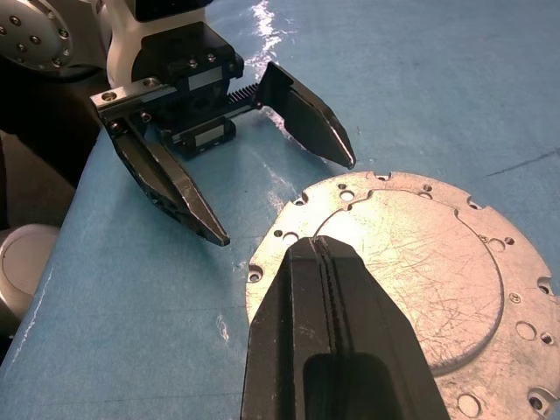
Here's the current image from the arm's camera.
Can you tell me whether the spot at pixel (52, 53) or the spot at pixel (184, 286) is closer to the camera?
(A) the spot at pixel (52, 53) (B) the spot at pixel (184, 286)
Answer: (B)
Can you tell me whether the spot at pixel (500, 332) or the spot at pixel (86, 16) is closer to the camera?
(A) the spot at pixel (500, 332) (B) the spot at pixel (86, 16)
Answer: (A)
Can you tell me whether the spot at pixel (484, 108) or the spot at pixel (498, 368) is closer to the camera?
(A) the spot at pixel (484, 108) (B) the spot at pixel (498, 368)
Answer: (B)
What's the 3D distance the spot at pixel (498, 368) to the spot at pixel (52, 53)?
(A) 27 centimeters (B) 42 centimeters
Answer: (A)
